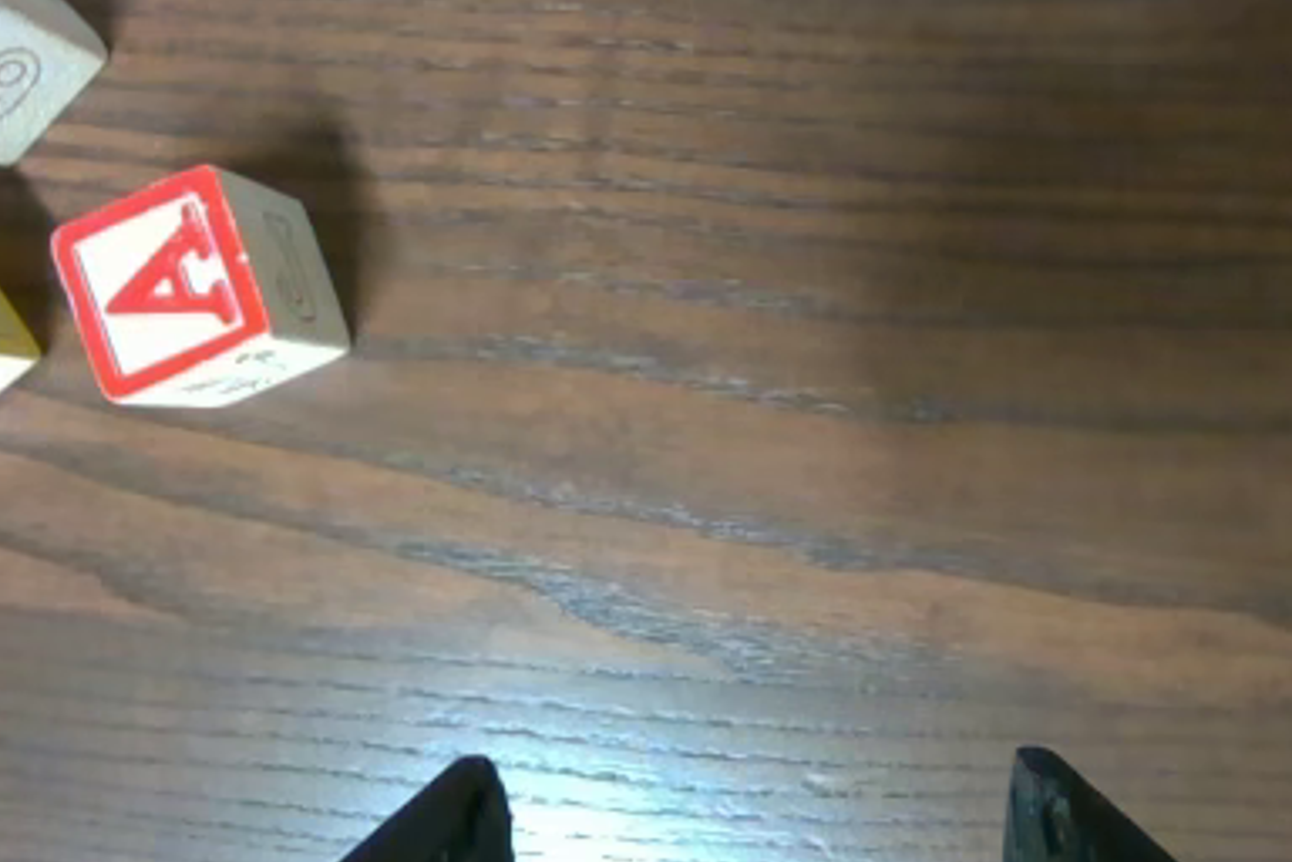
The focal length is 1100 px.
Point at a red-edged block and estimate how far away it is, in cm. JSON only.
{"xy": [190, 264], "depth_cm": 16.9}
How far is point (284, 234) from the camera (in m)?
0.18
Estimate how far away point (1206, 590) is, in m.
0.18
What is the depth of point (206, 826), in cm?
20.1
